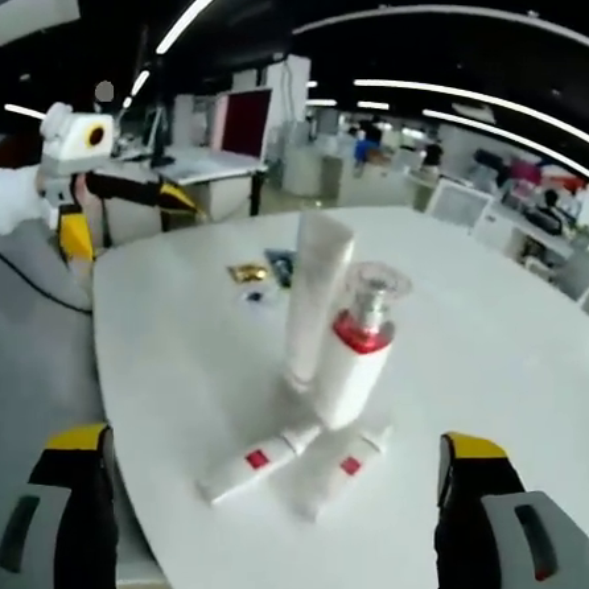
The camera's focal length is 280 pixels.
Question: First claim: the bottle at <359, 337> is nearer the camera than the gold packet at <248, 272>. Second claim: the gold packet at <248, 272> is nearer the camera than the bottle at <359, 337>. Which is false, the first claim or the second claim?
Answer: the second claim

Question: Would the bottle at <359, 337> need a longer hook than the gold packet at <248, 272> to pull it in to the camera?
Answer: no

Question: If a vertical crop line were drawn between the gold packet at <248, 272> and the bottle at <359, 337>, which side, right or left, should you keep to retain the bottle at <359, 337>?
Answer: right

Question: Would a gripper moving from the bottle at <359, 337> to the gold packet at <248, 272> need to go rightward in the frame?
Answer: no

